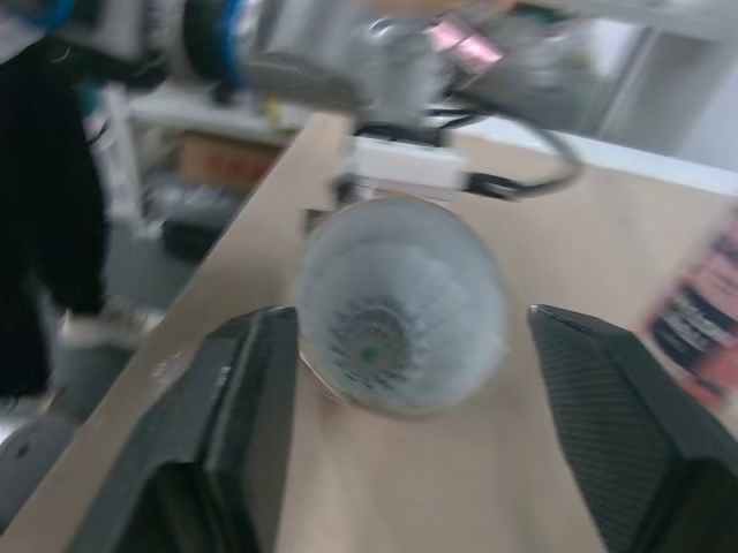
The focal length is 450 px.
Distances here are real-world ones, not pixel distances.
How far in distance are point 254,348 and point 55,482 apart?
19.6 cm

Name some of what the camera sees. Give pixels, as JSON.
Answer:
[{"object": "white shuttlecock", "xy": [369, 347]}, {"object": "tube", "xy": [397, 304]}]

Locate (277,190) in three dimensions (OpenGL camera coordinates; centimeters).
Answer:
(-8.5, 8.3, -42.1)

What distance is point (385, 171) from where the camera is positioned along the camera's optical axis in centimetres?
19.3

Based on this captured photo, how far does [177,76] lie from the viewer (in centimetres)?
27.6

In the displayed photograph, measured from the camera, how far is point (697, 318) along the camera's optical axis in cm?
24.1

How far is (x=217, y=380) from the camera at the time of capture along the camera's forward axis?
0.212 ft

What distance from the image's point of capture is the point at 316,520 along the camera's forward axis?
0.21 metres

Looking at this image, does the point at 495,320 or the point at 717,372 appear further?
the point at 717,372

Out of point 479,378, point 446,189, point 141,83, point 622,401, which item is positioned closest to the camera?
point 622,401

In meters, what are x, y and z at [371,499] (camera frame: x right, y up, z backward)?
(0.002, -0.106, -0.216)

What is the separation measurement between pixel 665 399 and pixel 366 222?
0.365 ft

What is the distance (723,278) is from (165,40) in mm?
327

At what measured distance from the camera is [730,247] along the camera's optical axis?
229 millimetres

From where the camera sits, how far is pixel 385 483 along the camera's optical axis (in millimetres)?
223

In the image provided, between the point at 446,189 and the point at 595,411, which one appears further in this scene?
the point at 446,189

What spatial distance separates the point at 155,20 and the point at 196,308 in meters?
0.17

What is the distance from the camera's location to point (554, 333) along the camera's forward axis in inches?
3.57
